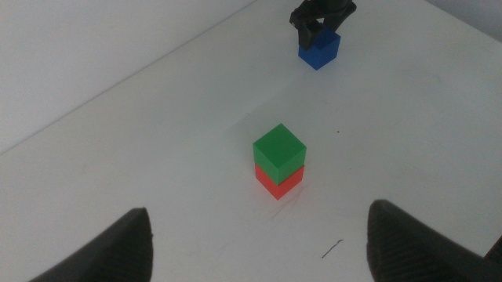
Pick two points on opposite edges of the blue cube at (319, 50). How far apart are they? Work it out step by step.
Real size: about 7.5 cm
Endpoints: (305, 61), (339, 36)
Apparent size = sqrt((339 - 305)^2 + (61 - 36)^2) = 42 px
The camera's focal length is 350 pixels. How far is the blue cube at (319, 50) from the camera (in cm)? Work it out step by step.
Depth = focal length * real size / apparent size = 350 * 7.5 / 42 = 62.5 cm
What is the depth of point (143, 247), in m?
0.109
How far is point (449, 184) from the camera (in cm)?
51.7
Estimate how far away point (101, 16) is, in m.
0.560
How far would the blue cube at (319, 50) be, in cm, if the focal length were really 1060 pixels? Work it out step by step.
Depth = focal length * real size / apparent size = 1060 * 7.5 / 42 = 189.3 cm
